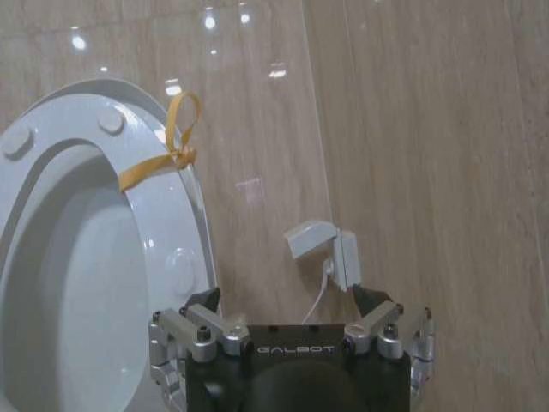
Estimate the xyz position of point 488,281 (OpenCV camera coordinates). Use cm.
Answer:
(23.0, 5.9, 29.6)

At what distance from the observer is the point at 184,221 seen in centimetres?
37.0

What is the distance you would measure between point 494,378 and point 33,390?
1.938ft

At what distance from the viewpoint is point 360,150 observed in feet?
1.87

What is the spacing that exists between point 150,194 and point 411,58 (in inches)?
15.15

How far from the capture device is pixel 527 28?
0.748ft

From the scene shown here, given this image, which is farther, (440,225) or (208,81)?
(208,81)

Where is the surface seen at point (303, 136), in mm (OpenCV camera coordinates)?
(69, -144, 715)

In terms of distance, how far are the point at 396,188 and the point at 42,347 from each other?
0.58 metres

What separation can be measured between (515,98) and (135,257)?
19.70 inches

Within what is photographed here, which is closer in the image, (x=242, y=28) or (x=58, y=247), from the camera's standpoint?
(x=58, y=247)

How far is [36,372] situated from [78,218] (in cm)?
17.5

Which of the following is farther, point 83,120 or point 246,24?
point 246,24

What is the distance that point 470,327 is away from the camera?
33.1cm

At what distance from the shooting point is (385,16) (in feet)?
1.39

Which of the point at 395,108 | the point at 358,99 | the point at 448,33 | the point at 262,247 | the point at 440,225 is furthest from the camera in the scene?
the point at 262,247

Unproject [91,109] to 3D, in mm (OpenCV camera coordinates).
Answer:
(-277, -113, 409)

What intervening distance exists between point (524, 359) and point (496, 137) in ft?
0.54

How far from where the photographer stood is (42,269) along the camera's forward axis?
418 millimetres

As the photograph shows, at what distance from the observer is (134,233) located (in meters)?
0.45

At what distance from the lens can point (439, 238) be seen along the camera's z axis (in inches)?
14.37

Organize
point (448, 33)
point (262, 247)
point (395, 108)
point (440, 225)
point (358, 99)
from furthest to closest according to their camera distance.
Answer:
point (262, 247) → point (358, 99) → point (395, 108) → point (440, 225) → point (448, 33)

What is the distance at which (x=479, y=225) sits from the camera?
29.9cm
